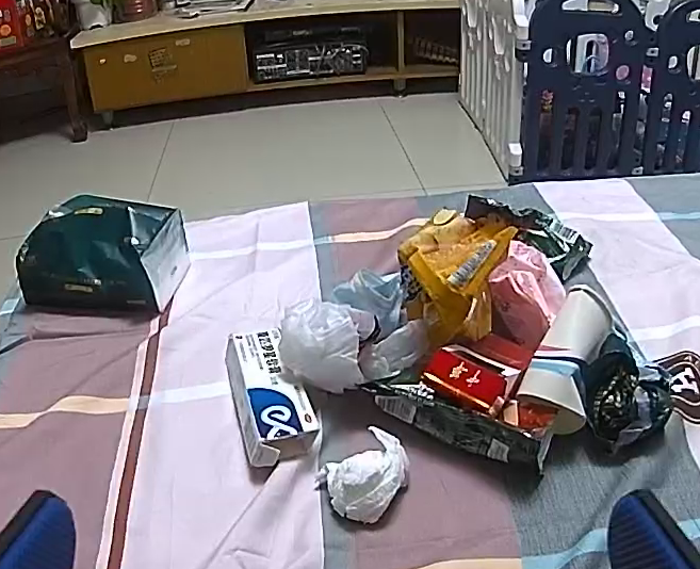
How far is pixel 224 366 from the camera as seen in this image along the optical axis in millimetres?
526

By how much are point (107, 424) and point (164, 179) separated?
164.3cm

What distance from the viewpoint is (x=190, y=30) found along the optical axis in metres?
2.211

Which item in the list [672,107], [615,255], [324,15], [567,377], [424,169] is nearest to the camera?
[567,377]

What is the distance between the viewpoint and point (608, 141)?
1.739 meters

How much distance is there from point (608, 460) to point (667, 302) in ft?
0.715

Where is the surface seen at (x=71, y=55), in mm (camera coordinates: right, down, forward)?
(-1039, -870, 2205)

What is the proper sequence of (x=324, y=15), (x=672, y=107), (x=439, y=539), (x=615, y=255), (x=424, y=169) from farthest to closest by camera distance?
1. (x=324, y=15)
2. (x=424, y=169)
3. (x=672, y=107)
4. (x=615, y=255)
5. (x=439, y=539)

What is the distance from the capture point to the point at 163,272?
59.9cm

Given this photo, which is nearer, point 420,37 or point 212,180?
point 212,180

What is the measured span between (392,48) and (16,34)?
56.74 inches

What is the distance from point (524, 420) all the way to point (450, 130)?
190.3 centimetres

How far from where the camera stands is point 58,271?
58.3 centimetres

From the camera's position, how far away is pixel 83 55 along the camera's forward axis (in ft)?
7.206

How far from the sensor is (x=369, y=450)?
1.465 feet

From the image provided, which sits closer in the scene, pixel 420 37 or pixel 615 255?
pixel 615 255

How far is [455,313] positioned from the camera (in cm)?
45.2

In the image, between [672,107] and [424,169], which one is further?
[424,169]

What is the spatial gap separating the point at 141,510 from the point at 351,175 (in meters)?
1.632

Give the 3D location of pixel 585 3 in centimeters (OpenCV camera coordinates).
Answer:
(61.1, -73.3, 151.5)

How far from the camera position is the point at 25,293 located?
605 millimetres

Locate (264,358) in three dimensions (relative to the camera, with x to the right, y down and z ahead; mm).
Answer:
(-65, 56, 496)

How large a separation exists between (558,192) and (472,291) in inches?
14.86
